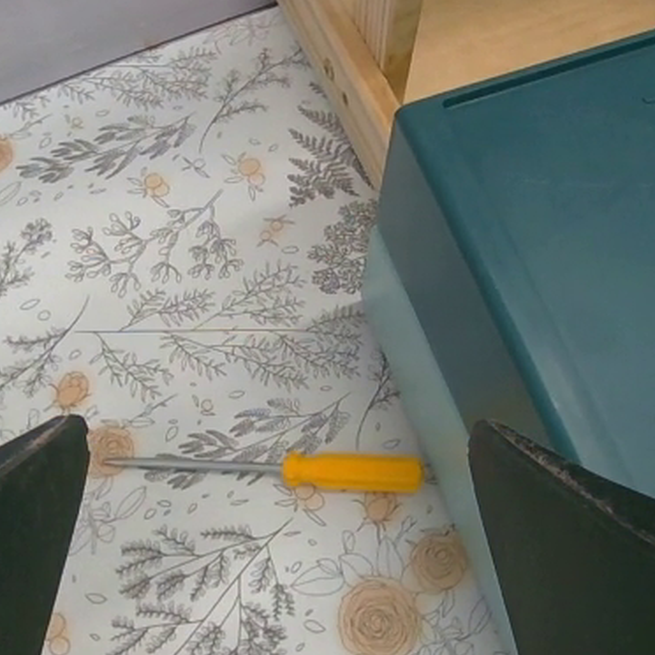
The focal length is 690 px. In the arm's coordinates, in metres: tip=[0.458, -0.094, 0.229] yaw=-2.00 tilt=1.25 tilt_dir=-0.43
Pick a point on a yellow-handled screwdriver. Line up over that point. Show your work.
Yellow-handled screwdriver: at (342, 472)
Going straight down, the gripper lands at: (287, 541)
Offset right in the image: about 0.027 m
Offset up in the image: about 0.031 m
Image right, in the arm's axes = (cos(yaw), sin(yaw)) = (cos(-2.00), sin(-2.00)) = (-0.416, -0.909)
Image up, in the arm's axes = (-sin(yaw), cos(yaw)) = (0.909, -0.416)
Move = offset right * image right + offset up * image up = 0.027 * (-0.416, -0.909) + 0.031 * (0.909, -0.416) = (0.017, -0.037) m
New position = tip + move = (0.458, -0.094) + (0.017, -0.037) = (0.475, -0.131) m
Distance to move = sqrt(0.017^2 + (-0.037)^2) = 0.041 m
Already lined up (within 0.02 m)? 0.041 >= 0.02, so no
